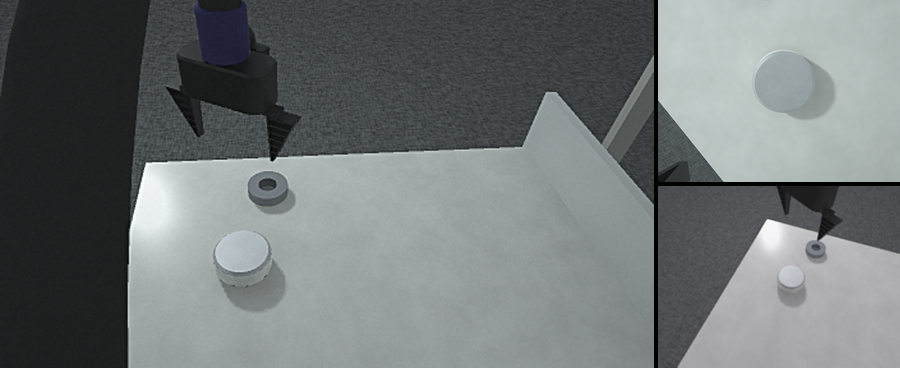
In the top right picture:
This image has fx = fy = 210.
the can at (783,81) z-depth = 27.3 centimeters
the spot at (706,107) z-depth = 32.0 centimeters
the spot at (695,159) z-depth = 131.7 centimeters
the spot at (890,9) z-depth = 28.2 centimeters
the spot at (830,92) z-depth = 31.4 centimeters
